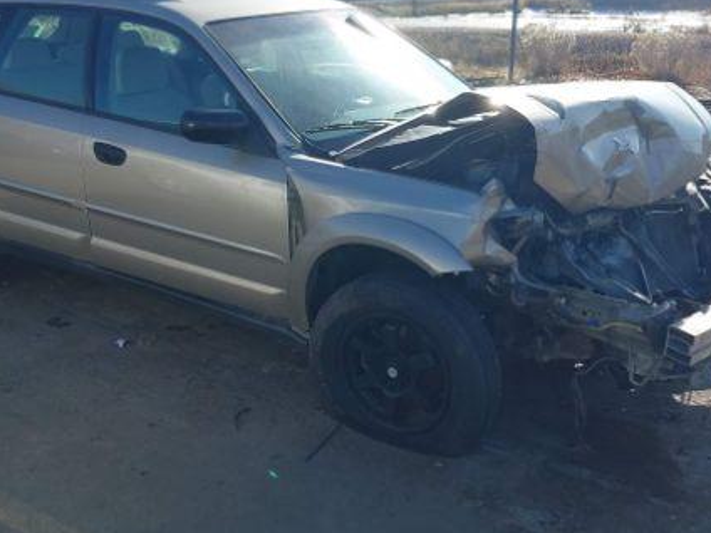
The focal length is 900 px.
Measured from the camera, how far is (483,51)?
16.8 metres

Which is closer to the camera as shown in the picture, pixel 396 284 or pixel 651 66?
pixel 396 284

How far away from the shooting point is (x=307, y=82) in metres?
4.37

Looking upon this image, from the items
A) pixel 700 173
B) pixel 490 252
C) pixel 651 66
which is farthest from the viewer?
pixel 651 66

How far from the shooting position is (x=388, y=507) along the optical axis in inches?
138

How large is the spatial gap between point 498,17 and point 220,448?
3010cm

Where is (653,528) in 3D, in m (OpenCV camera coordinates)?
(1.09, 0.96, 3.38)

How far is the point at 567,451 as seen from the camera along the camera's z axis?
3.88m

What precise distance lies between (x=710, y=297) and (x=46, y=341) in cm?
338

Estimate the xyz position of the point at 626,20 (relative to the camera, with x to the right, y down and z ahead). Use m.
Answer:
(8.41, -7.65, 28.34)

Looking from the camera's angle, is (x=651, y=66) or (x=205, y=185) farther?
(x=651, y=66)

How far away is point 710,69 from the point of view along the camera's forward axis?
12.9m

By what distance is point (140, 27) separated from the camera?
4514mm

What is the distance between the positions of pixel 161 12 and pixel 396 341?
2.02 meters

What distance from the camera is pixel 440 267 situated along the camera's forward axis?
11.6 ft

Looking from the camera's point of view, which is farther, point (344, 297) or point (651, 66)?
point (651, 66)

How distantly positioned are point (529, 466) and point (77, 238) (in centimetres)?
265

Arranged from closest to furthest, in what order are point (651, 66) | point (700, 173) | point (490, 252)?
1. point (490, 252)
2. point (700, 173)
3. point (651, 66)

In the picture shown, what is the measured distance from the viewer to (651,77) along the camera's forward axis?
12905 mm

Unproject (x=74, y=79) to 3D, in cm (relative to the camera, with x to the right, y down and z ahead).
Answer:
(-149, -99, 470)

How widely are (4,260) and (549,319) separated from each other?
11.9ft

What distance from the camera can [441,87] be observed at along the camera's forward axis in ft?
15.9

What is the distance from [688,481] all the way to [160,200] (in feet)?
8.75
